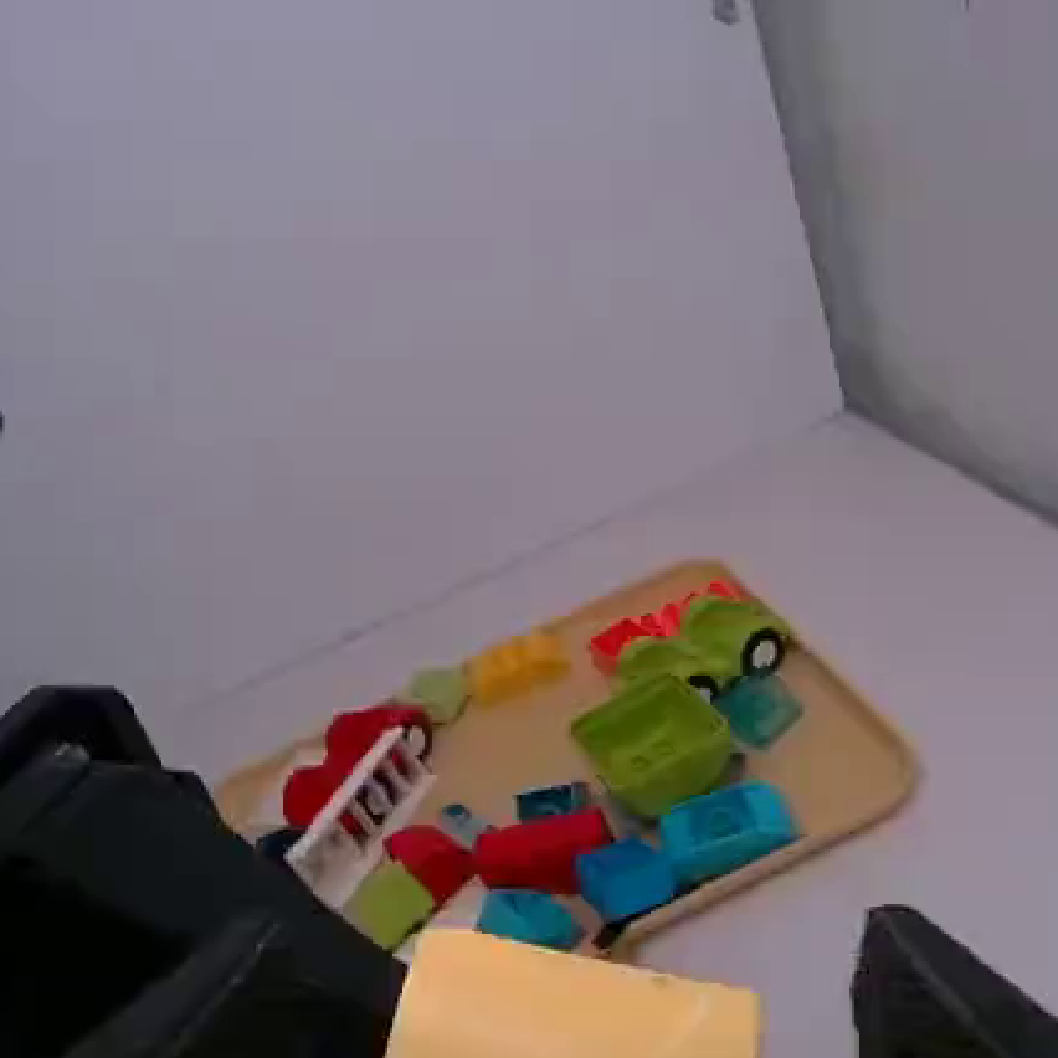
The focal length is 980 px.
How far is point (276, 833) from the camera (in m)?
0.532
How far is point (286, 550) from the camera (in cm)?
72.6
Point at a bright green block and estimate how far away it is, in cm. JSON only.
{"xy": [391, 905], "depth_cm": 47.1}
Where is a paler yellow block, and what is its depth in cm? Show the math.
Location: (502, 671)
Edge pixels: (470, 684), (560, 648)
Size in pixels = √((560 - 470)² + (684 - 648)²) = 97 px
Actual size ≈ 6.1 cm
Distance = focal length · actual size / size in pixels = 980 · 6.1 / 97 = 61.6 cm
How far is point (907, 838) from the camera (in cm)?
42.8
